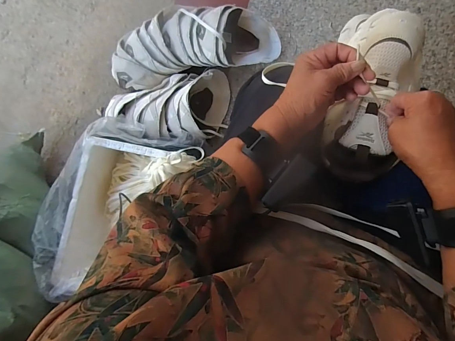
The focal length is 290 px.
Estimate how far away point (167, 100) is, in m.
0.714
